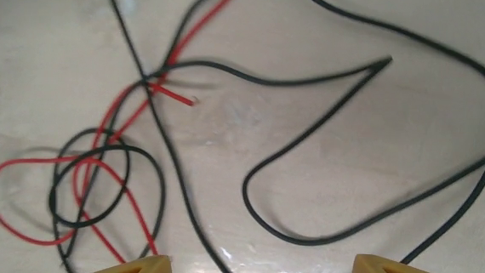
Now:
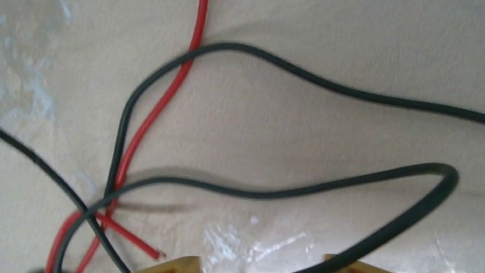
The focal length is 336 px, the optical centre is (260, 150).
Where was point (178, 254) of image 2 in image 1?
[201, 121]
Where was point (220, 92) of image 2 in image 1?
[254, 8]
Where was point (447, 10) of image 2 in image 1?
out of view
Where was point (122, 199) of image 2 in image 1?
[169, 76]
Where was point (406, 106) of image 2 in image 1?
[371, 26]
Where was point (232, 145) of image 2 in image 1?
[255, 44]
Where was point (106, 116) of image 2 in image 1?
[171, 18]
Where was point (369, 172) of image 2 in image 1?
[342, 69]
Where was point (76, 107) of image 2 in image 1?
[150, 9]
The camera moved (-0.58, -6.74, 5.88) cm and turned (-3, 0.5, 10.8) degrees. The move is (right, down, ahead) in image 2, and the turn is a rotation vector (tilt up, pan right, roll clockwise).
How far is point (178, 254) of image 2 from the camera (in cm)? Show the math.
Same point in image 1: (201, 121)
Lens distortion: small
Corrected for the turn = (201, 121) rotated by (3, -0.5, -10.8) degrees = (192, 115)
Disparity in y = 115 - 254 = -139 px
Pixels from centre = 115 - 150 = -35 px
Depth = (focal length * move down - pixels from centre * move ahead) / disparity = (336 * (-6.74) - (-35) * 5.88) / (-139) = (-2264.64 - (-205.8)) / (-139) = -2058.84 / (-139) = 14.8 cm
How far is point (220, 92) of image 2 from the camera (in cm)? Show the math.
Same point in image 1: (254, 8)
Lens distortion: small
Corrected for the turn = (254, 8) rotated by (3, -0.5, -10.8) degrees = (222, -9)
Disparity in y = -9 - 92 = -101 px
Pixels from centre = -9 - 150 = -159 px
Depth = (focal length * move down - pixels from centre * move ahead) / disparity = (336 * (-6.74) - (-159) * 5.88) / (-101) = (-2264.64 - (-934.92)) / (-101) = -1329.72 / (-101) = 13.2 cm
